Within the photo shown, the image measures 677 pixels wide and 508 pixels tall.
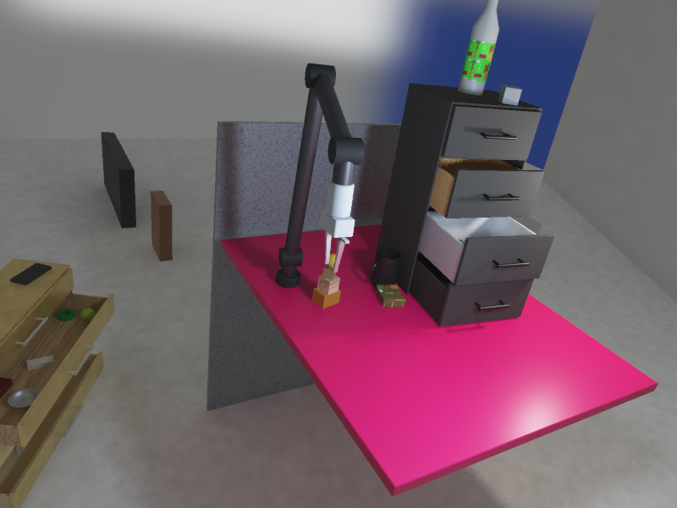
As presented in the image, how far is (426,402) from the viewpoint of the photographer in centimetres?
125.4

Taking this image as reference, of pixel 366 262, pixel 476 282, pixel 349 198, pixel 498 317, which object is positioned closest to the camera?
pixel 349 198

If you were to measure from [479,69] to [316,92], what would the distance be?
580 mm

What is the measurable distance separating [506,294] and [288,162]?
2.875ft

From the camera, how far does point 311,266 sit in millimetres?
1774

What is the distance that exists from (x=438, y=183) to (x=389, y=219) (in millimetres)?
298

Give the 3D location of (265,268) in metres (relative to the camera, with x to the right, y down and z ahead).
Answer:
(-0.239, 0.048, 1.713)

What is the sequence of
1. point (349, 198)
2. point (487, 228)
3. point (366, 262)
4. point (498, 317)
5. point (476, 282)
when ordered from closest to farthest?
point (349, 198), point (476, 282), point (498, 317), point (487, 228), point (366, 262)

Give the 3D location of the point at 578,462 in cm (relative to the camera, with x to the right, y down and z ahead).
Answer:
(105.4, 91.7, 230.5)

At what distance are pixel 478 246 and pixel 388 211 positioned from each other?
43.1 centimetres

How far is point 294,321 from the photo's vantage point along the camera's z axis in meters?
1.474

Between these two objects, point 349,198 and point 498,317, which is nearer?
point 349,198

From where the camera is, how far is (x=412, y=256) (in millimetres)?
1648

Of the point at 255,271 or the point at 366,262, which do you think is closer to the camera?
the point at 255,271

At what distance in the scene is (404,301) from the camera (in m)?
1.615

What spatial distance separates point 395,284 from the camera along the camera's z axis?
5.732 feet

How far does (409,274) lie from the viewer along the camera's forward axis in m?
1.673

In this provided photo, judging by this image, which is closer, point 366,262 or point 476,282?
point 476,282

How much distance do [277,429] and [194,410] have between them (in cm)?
36.9

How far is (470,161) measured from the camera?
67.99 inches

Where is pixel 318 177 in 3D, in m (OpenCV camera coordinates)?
(-0.075, -0.289, 1.982)

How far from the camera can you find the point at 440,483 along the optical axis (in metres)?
2.098

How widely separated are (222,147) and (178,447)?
3.904ft
